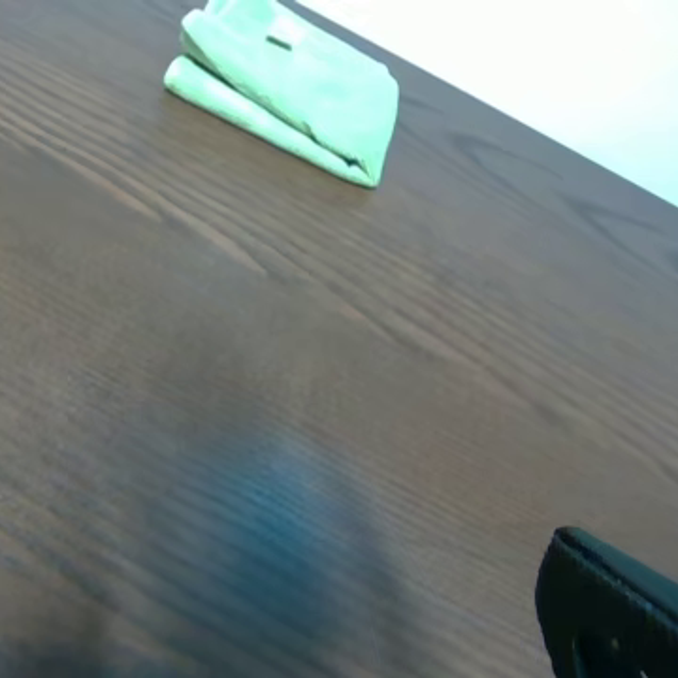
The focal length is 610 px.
Q: Which way must you shift to be aligned with the folded lime-green cloth seen at (296, 85): left or right?
A: right
Q: How much further along its pointing direction must the tool tip go to reach the level of the folded lime-green cloth seen at (296, 85)?
A: 37.5 cm
Q: In the wrist camera, up or down from the end effector centerline, how far is the folded lime-green cloth seen at (296, 85)?
A: up 4.5 cm
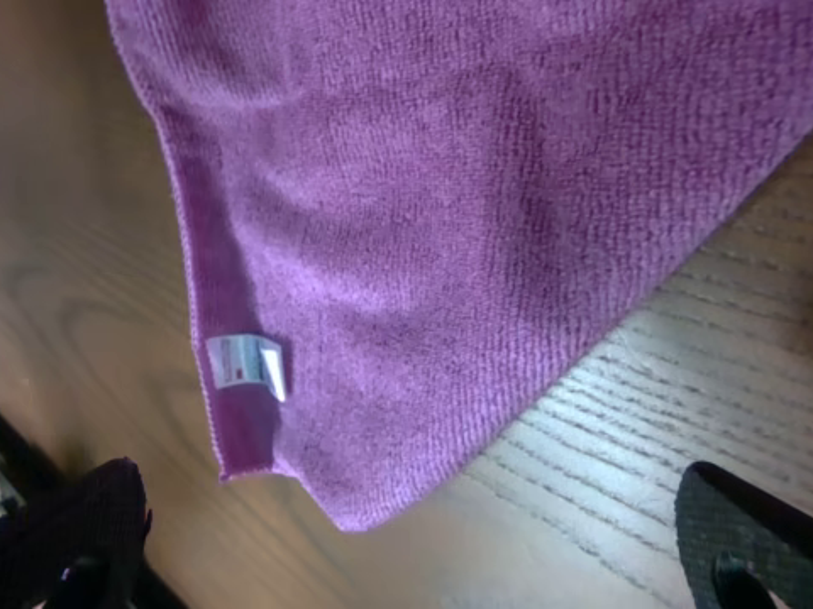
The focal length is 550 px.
Q: Which way must you shift to be aligned with the small white tag seen at (243, 366): left or right?
A: left
Q: How much further along its pointing direction must the tool tip go to reach the level of the small white tag seen at (243, 366)?
A: 10.6 cm
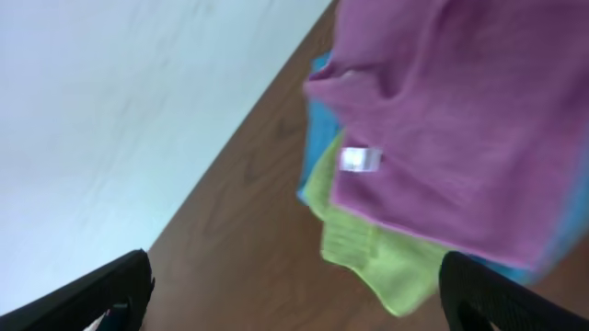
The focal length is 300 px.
Q: Which way must you shift to be aligned with the bright blue cloth seen at (317, 175): left or right?
A: right
Q: How much further along its pointing direction must the tool tip go to reach the level of the bright blue cloth seen at (317, 175)?
A: 17.2 cm
